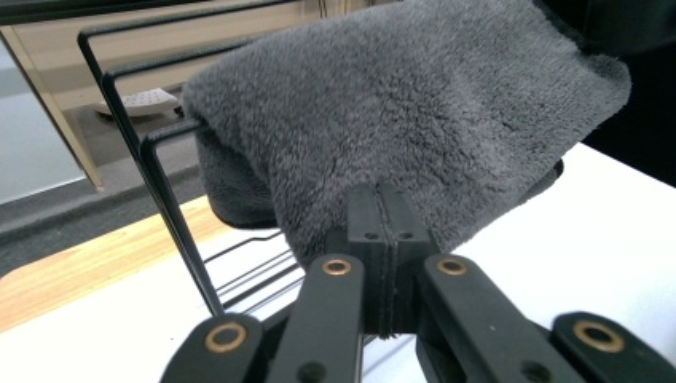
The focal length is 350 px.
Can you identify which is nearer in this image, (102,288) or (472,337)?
(472,337)

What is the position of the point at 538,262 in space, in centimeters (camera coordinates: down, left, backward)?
(8.3, -23.2, -39.5)

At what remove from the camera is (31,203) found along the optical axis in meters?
1.175

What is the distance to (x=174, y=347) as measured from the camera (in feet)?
1.006

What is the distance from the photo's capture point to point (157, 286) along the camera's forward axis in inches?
13.77

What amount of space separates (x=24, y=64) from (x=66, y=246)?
21.78 inches

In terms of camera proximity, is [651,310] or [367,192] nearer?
[367,192]

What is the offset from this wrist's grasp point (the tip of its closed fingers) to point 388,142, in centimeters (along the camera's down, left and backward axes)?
(-2.1, -0.4, 1.2)

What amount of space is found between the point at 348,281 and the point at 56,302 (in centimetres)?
41.4

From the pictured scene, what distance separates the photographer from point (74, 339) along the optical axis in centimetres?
30.7

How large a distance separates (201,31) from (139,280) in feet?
3.796

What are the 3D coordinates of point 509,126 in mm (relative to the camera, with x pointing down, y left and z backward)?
(-25, -67, -134)

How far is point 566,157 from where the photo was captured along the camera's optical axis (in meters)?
0.553

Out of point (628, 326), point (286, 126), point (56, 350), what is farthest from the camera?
point (628, 326)

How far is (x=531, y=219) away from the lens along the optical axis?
446 mm

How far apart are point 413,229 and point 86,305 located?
37.5 centimetres

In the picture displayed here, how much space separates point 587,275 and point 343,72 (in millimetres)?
422

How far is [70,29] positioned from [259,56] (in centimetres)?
128.5

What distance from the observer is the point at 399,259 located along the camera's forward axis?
0.075 metres

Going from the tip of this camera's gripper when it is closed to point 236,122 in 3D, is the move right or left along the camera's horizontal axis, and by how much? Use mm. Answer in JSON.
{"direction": "left", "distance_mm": 37}

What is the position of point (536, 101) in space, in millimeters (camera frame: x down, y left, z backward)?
(-35, -79, -136)

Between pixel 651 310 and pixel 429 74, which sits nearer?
pixel 429 74

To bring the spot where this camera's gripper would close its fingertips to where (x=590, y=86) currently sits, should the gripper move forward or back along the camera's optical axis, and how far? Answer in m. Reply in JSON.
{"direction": "forward", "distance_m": 0.026}

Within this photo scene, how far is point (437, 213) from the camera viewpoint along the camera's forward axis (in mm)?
104

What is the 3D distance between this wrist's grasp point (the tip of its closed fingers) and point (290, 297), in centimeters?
26.3

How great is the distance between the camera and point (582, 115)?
13.6 centimetres

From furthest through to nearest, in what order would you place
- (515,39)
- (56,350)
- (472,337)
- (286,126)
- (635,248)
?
(635,248) → (56,350) → (515,39) → (286,126) → (472,337)
